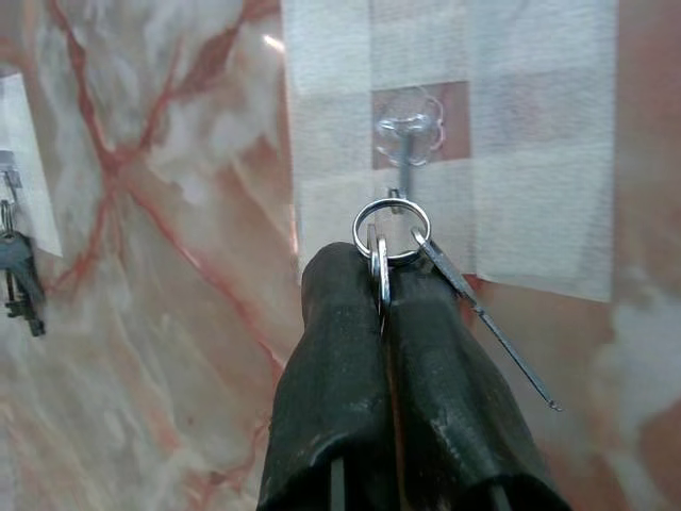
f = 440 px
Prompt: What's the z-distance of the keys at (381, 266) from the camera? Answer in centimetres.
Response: 9 centimetres.

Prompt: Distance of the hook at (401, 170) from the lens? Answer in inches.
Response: 5 inches.

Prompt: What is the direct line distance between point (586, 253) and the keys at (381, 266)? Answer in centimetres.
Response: 6 centimetres.

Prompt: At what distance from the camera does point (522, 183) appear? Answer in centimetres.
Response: 11 centimetres.

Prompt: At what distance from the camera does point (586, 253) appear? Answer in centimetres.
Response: 11 centimetres.

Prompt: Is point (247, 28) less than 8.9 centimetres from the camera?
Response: No.

